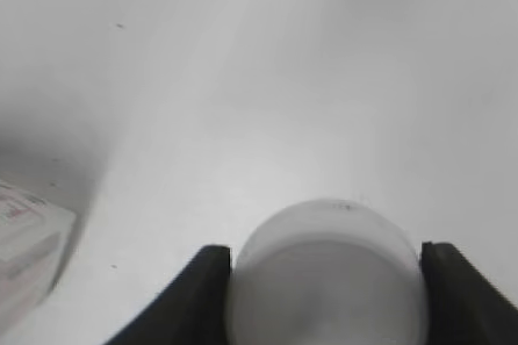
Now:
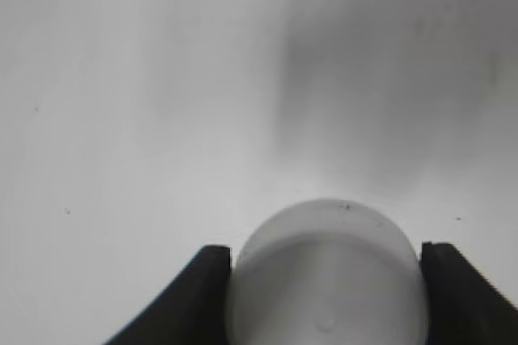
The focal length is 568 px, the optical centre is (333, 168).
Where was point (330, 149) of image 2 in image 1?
out of view
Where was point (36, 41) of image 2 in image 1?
out of view
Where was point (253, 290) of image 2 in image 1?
moved
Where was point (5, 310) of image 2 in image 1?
out of view
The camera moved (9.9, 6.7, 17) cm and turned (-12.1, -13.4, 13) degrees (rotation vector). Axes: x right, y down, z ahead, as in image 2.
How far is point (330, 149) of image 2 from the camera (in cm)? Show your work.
In image 1: out of view, so can't triangulate
Depth by eye: about 14.9 cm
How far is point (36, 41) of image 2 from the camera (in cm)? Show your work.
In image 1: out of view, so can't triangulate
Depth by eye: about 15.0 cm
